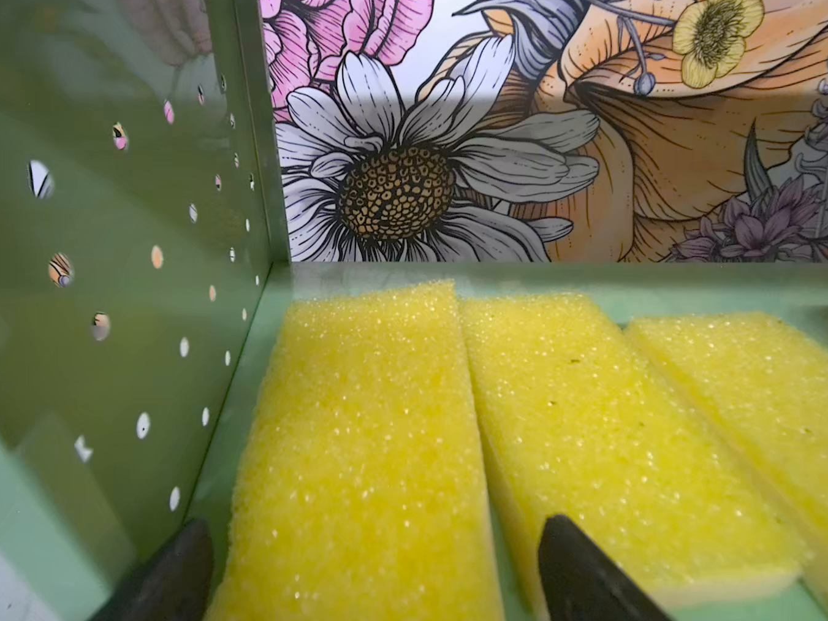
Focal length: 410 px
Which way should you move, and how far in each direction, so you point directly at the end yellow sponge at [359, 424]? Left by 0.1 in; up by 0.2 in
What's the camera's distance to the end yellow sponge at [359, 424]? Approximately 4.7 in
